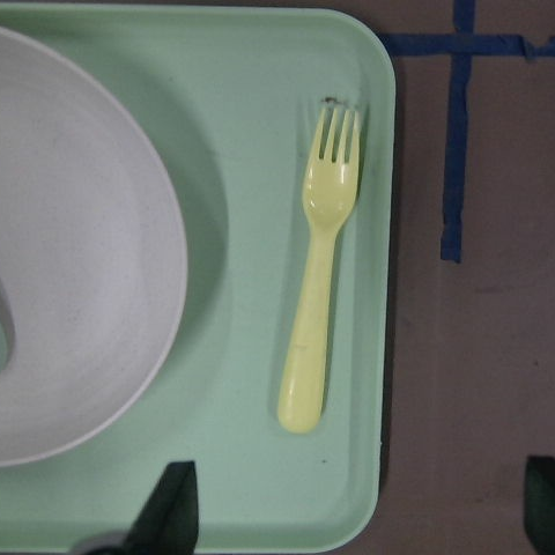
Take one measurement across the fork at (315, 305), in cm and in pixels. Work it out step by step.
Actual size ≈ 16.0 cm
Endpoints: (302, 432), (338, 107)
Apparent size = √((338 - 302)² + (432 - 107)²) = 327 px
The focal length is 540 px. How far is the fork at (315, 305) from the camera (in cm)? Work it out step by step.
Distance from the camera = focal length × actual size / apparent size = 540 × 16.0 / 327 = 26.4 cm
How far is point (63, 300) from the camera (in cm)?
25.7
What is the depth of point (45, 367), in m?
0.263
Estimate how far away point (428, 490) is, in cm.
28.4
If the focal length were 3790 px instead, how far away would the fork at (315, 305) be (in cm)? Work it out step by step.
Distance from the camera = focal length × actual size / apparent size = 3790 × 16.0 / 327 = 185.4 cm
